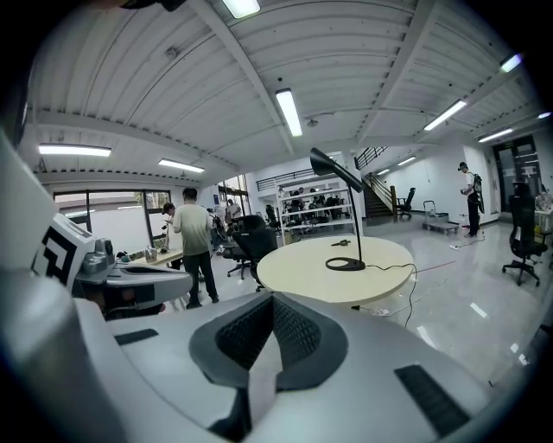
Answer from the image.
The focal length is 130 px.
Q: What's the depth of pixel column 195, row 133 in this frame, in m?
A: 2.001 meters.
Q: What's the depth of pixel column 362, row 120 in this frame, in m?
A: 2.158 meters.
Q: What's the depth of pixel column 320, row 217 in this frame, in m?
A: 3.532 meters.
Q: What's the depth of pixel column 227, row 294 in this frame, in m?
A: 1.933 meters.
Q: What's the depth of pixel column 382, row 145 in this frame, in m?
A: 2.774 meters.
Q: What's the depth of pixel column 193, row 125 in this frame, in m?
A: 1.778 meters.
